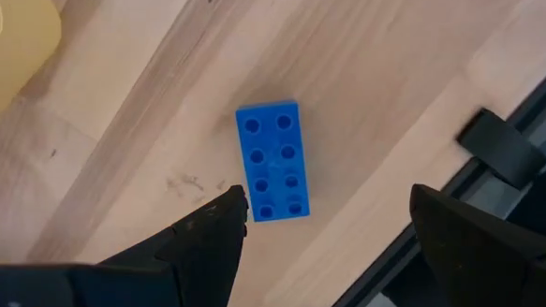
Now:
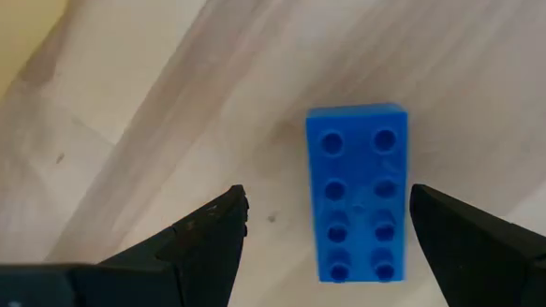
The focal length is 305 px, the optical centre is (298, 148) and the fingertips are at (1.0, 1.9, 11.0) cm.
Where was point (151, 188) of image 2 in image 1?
[127, 172]
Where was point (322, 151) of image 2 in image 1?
[246, 130]
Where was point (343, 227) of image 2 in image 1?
[264, 180]
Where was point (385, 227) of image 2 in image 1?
[292, 179]
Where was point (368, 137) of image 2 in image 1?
[274, 120]
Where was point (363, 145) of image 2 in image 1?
[272, 125]
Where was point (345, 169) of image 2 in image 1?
[262, 142]
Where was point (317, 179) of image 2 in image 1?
[245, 149]
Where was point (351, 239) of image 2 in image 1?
[271, 188]
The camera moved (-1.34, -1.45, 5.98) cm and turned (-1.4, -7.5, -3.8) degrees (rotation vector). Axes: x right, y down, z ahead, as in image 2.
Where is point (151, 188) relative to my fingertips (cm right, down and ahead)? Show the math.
In image 1: (127, 172)
Lens distortion: small
With the camera's turn undone = (127, 172) rotated by (1.4, 7.5, 3.8) degrees = (175, 154)
Parallax in y = 154 - 188 = -34 px
Pixels from centre = 154 - 148 = 6 px
Depth = (focal length × move down - pixels from centre × move ahead) / parallax = (305 × (-1.45) - 6 × 5.98) / (-34) = (-442.25 - 35.88) / (-34) = -478.13 / (-34) = 14.1 cm
Right of the camera = (x - centre x) × depth / focal length = (151 - 298) × 14.1 / 305 = -6.8 cm
Down from the camera = (y - centre y) × depth / focal length = (188 - 148) × 14.1 / 305 = 1.8 cm
From the fingertips = (right, down, depth) - fingertips = (-6.8, 1.8, 14.1) - (1.0, 1.9, 11.0) = (-7.8, -0.1, 3.1) cm
Would the fingertips close on that exact spot? no
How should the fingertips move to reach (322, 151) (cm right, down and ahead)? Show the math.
In image 1: (246, 130)
Lens distortion: small
With the camera's turn undone = (246, 130) rotated by (1.4, 7.5, 3.8) degrees = (288, 121)
Parallax in x = 288 - 322 = -34 px
Pixels from centre = 288 - 298 = -10 px
Depth = (focal length × move right - pixels from centre × move ahead) / parallax = (305 × (-1.34) - (-10) × 5.98) / (-34) = (-408.7 - (-59.8)) / (-34) = -348.9 / (-34) = 10.3 cm
Right of the camera = (x - centre x) × depth / focal length = (322 - 298) × 10.3 / 305 = 0.8 cm
Down from the camera = (y - centre y) × depth / focal length = (151 - 148) × 10.3 / 305 = 0.1 cm
From the fingertips = (right, down, depth) - fingertips = (0.8, 0.1, 10.3) - (1.0, 1.9, 11.0) = (-0.2, -1.8, -0.7) cm
Would the fingertips close on that exact spot? no
